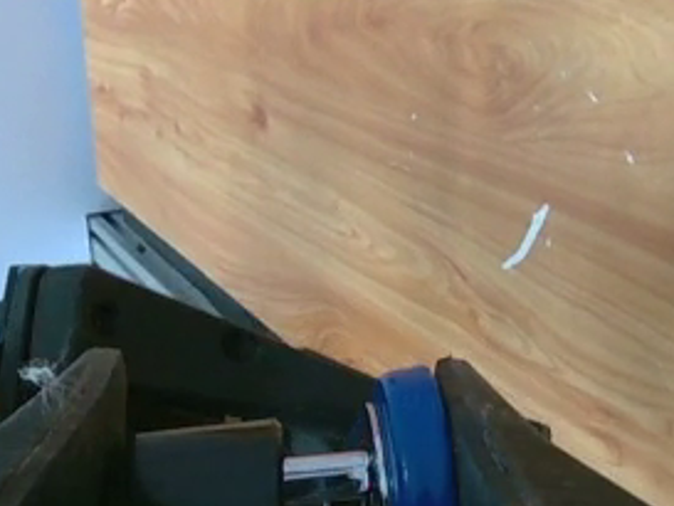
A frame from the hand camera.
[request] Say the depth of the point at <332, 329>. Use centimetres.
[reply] The depth is 45.1 centimetres.
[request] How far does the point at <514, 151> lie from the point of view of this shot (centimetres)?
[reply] It's roughly 30.9 centimetres from the lens.
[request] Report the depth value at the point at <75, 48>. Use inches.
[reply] It's roughly 31.3 inches from the lens.
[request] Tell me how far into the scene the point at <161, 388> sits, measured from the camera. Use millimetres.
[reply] Its depth is about 200 millimetres.
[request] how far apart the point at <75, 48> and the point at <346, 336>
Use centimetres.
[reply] The distance is about 46.9 centimetres.
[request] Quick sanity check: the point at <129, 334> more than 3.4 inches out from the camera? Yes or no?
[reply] Yes
